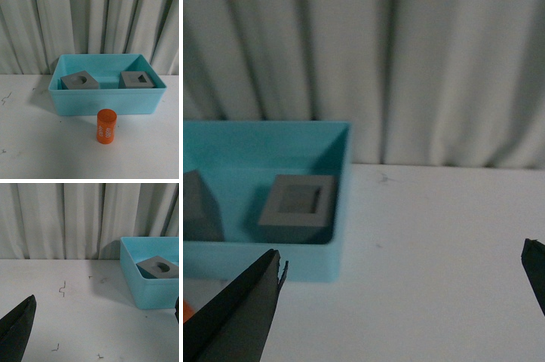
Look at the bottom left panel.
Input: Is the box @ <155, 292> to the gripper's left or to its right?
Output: right
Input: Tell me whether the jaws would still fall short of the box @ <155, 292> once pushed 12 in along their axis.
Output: no
